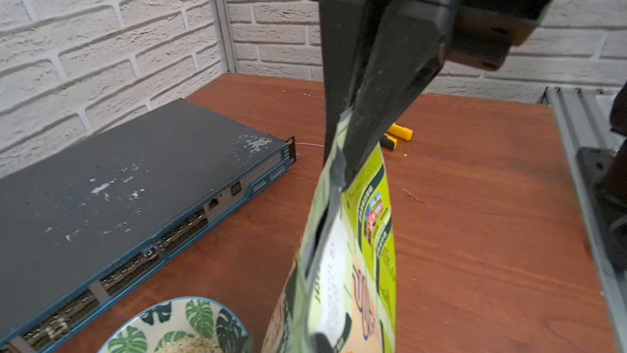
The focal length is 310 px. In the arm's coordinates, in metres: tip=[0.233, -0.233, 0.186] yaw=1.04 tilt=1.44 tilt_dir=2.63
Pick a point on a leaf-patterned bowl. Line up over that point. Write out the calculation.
Leaf-patterned bowl: at (180, 318)
Spot straight below the gripper: (284, 344)
Error right in the image ≈ -0.101 m
Error up in the image ≈ 0.094 m
Image right, in the arm's axes = (cos(yaw), sin(yaw)) = (cos(1.04), sin(1.04)) = (0.506, 0.862)
Image up, in the arm's axes = (-sin(yaw), cos(yaw)) = (-0.862, 0.506)
Move = error right × image right + error up × image up = -0.101 × (0.506, 0.862) + 0.094 × (-0.862, 0.506) = (-0.132, -0.039) m
Goal = tip + move = (0.233, -0.233) + (-0.132, -0.039) = (0.101, -0.272) m
Length of the move = √((-0.132)² + (-0.039)²) = 0.138 m
Already lined up (within 0.02 m)? 0.138 ≥ 0.02, so no
